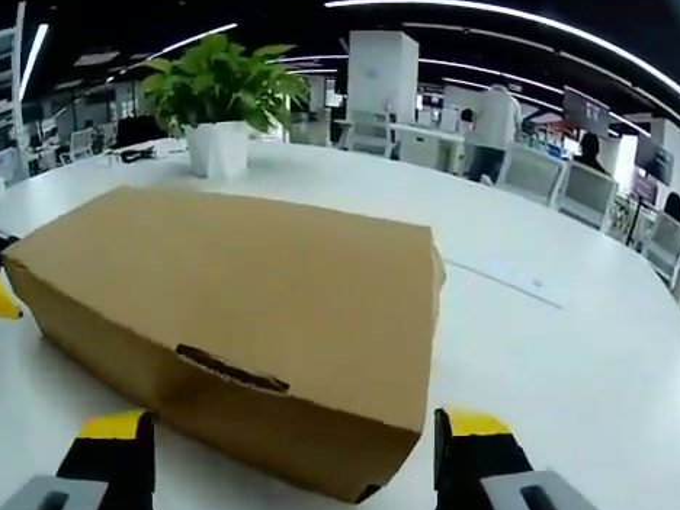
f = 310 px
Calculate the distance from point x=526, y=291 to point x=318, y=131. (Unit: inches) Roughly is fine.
224
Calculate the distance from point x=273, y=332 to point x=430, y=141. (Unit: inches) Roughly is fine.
122
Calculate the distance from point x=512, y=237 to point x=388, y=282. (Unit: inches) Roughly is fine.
18
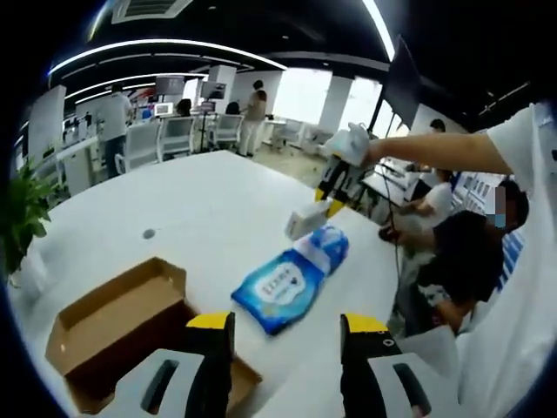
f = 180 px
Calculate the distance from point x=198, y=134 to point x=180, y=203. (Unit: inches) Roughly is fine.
152
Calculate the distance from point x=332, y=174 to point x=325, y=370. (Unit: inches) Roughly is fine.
16
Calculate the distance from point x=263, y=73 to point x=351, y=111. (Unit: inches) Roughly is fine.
122
